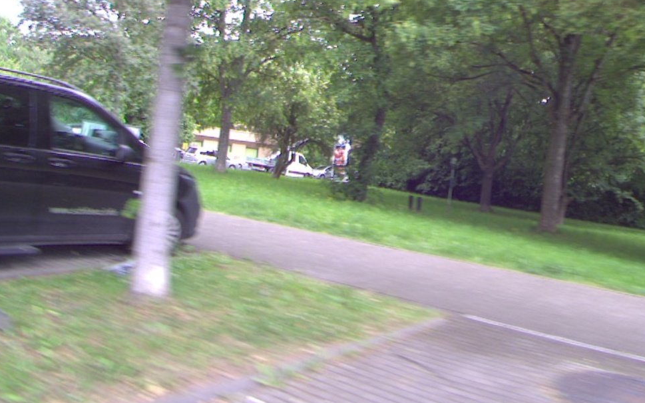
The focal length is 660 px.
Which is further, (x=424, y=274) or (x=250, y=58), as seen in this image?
(x=250, y=58)

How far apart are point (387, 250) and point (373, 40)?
1599 centimetres

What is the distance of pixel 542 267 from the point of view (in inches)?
369

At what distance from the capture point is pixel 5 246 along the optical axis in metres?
6.84

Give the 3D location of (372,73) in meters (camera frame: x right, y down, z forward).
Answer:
(1.77, -4.26, 22.59)

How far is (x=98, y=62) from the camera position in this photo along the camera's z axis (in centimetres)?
2058

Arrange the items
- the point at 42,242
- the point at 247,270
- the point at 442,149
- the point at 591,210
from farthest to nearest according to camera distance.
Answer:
the point at 442,149 → the point at 591,210 → the point at 247,270 → the point at 42,242

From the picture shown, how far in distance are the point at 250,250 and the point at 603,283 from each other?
192 inches

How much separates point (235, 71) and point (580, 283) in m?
23.9

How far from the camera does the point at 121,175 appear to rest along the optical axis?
7.57 meters

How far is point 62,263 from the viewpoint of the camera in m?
7.45

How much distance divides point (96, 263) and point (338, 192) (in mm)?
18166

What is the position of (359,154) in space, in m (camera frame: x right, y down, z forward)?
(1.42, -1.68, 24.43)

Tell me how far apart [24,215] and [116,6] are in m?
16.5

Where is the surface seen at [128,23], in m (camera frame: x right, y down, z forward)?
(-6.66, -5.96, 23.41)

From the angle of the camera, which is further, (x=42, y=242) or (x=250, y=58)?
(x=250, y=58)

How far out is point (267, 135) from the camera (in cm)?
3885

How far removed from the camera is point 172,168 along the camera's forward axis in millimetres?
5431

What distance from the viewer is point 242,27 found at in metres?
31.7

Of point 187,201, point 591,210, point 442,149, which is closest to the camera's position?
point 187,201

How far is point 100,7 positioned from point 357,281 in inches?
669

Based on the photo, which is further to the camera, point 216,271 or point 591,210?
point 591,210

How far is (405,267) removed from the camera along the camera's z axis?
870cm
